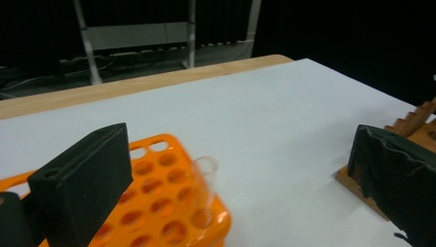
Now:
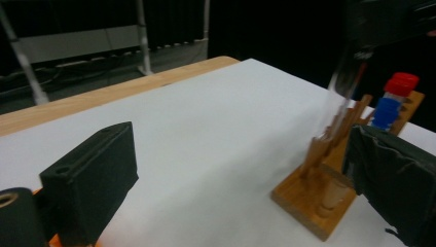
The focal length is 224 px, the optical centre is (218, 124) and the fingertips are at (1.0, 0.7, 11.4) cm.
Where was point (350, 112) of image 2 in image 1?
[412, 116]
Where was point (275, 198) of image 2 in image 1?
[339, 178]
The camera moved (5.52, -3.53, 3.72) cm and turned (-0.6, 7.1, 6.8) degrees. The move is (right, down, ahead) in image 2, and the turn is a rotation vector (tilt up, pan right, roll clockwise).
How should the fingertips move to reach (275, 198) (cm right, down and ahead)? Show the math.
Same point in image 1: (339, 178)
Lens distortion: small
With the camera's turn undone = (339, 178) rotated by (0.6, -7.1, -6.8) degrees = (310, 160)
Shift in y = 160 - 198 = -38 px
Pixels from centre = 160 - 124 = 36 px
Depth = (focal length * move down - pixels from centre * move ahead) / shift = (224 * (-3.53) - 36 * 3.72) / (-38) = (-790.72 - 133.92) / (-38) = -924.64 / (-38) = 24.3 cm
Right of the camera = (x - centre x) * depth / focal length = (275 - 218) * 24.3 / 224 = 6.2 cm
Down from the camera = (y - centre y) * depth / focal length = (198 - 124) * 24.3 / 224 = 8.0 cm
From the fingertips = (right, down, depth) - fingertips = (6.2, 8.0, 24.3) - (1.0, 0.7, 11.4) = (5.2, 7.3, 12.9) cm
If I closed now, would that point be between the fingertips? no
